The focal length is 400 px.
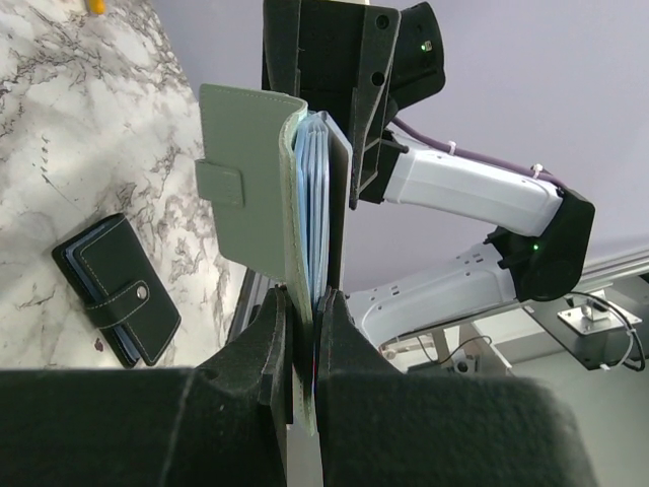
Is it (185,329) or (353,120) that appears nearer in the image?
(353,120)

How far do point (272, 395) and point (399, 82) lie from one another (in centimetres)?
32.0

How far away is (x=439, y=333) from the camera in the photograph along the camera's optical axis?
3.052 ft

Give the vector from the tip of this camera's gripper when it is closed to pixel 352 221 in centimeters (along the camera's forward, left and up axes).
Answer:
(62.0, -5.4, 7.1)

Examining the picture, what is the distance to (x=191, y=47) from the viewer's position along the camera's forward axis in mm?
620

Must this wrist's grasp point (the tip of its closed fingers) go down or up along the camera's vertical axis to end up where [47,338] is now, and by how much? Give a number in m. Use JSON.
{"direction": "down", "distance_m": 0.036}

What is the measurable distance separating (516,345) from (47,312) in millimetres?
3219

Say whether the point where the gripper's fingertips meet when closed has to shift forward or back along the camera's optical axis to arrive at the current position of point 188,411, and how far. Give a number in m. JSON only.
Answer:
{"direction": "back", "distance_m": 0.113}

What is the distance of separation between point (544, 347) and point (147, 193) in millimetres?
3213

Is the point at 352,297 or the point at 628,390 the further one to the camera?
the point at 628,390

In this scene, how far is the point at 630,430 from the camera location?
2.384 metres

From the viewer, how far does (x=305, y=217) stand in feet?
0.366

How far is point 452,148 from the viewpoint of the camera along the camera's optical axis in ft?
1.269

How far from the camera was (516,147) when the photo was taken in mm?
693

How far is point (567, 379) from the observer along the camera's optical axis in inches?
104.18

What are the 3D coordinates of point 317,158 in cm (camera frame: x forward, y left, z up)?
(11.2, 0.3, 2.5)

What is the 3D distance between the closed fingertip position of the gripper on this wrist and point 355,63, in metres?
0.163

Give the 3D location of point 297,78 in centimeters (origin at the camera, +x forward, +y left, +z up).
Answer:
(22.8, 1.7, 9.8)

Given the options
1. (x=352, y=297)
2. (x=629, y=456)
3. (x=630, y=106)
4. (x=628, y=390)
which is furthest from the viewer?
(x=628, y=390)

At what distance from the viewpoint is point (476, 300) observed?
456 mm

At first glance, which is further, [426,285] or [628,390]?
[628,390]

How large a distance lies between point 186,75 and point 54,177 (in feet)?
1.381

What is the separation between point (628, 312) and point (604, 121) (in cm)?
38.8

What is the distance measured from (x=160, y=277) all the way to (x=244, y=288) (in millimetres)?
215

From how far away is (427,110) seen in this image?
0.658m

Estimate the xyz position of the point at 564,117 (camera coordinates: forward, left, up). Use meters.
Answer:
(0.666, -0.400, 0.222)

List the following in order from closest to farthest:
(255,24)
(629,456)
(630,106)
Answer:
(255,24)
(630,106)
(629,456)
